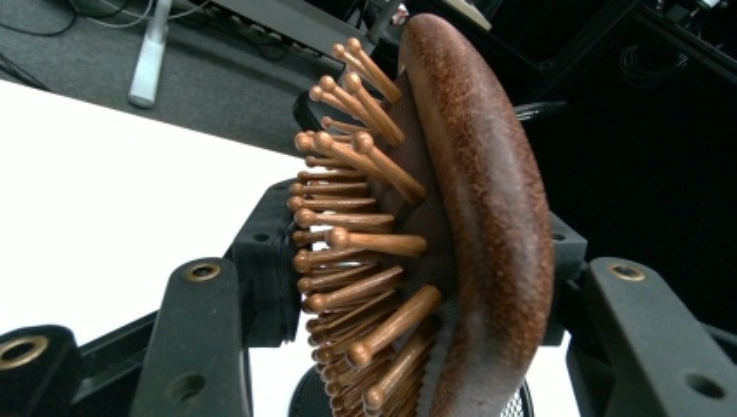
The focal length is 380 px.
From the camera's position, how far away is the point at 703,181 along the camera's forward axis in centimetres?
92.2

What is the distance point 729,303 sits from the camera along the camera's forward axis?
863 mm

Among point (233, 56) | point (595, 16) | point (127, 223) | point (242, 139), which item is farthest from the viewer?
point (233, 56)

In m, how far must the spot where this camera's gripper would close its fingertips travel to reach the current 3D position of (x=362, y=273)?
0.034

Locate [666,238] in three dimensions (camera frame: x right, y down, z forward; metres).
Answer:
(0.775, 0.079, 0.972)

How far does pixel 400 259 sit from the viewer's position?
0.080m

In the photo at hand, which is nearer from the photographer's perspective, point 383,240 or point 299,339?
point 383,240

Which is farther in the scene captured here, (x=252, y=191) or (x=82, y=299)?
(x=252, y=191)

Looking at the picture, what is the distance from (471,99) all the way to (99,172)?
0.288 metres

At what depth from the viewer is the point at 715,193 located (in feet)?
2.959

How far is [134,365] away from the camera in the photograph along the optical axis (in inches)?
2.56

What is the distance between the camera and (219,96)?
1439 mm

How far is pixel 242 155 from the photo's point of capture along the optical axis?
0.358 m

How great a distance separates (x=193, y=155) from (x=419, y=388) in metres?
0.307

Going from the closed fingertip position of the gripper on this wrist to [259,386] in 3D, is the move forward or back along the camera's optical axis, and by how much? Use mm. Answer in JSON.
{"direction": "forward", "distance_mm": 103}

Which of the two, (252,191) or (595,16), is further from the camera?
(595,16)

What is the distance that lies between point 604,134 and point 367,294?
1.277 m

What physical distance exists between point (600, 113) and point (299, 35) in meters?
1.137

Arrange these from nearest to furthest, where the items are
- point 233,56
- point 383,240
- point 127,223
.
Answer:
1. point 383,240
2. point 127,223
3. point 233,56

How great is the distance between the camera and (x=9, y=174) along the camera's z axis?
21.2 centimetres

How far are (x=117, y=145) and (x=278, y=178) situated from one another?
5.24 inches

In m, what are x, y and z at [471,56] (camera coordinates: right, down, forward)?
(0.020, -0.030, 0.073)

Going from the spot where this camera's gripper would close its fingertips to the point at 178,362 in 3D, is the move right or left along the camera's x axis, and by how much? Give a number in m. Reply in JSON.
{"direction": "left", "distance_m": 0.037}

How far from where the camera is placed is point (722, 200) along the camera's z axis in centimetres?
89.2

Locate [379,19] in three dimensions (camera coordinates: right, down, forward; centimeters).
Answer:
(4.7, -78.0, 155.3)

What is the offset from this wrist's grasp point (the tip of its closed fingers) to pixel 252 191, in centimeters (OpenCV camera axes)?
(-11.2, -1.7, 22.1)

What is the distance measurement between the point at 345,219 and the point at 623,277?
5.6cm
